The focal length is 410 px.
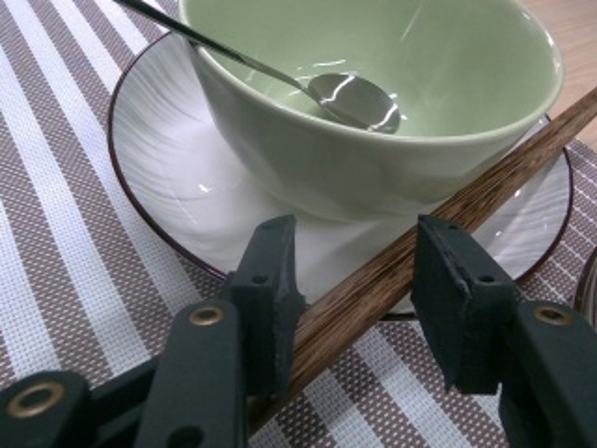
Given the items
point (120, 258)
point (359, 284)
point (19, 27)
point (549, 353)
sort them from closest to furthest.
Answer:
point (549, 353) → point (359, 284) → point (120, 258) → point (19, 27)

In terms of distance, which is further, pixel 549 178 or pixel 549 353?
pixel 549 178

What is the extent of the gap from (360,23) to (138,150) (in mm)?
111

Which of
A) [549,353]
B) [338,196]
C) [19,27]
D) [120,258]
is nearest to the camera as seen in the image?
[549,353]

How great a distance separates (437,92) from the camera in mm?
180

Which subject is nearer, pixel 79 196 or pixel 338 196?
pixel 338 196

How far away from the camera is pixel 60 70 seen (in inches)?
8.37

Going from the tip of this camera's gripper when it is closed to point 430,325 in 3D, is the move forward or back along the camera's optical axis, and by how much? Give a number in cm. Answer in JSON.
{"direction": "back", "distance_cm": 2.7}

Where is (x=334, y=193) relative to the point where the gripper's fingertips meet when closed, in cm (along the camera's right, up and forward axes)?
(-0.4, 1.6, 0.7)

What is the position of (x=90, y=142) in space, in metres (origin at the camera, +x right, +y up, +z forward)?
(-0.092, 0.036, 0.184)

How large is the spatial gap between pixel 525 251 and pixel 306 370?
0.314 feet

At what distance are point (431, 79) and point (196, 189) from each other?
0.115 m

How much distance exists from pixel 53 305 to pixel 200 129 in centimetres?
9.2

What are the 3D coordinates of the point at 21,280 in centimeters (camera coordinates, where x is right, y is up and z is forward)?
(-9.4, -1.9, 14.2)

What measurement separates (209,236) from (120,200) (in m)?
0.040

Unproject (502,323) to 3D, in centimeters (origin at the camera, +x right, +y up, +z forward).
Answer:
(3.6, -1.8, 6.9)

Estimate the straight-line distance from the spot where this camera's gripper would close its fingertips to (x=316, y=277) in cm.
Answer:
4.3

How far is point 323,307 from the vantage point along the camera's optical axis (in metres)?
0.088

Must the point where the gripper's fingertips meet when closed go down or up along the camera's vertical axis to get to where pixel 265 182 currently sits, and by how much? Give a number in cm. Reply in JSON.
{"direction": "up", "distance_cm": 2.2}

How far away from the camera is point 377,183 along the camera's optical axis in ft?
0.361

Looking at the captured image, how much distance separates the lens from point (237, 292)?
0.071 m

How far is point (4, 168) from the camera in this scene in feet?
0.557

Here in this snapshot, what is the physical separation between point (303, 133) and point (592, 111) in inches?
6.46

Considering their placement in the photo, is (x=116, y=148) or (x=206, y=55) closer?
(x=206, y=55)

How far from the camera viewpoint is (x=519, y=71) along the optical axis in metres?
0.143

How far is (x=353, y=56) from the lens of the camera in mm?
189

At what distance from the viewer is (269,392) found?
7.3 centimetres
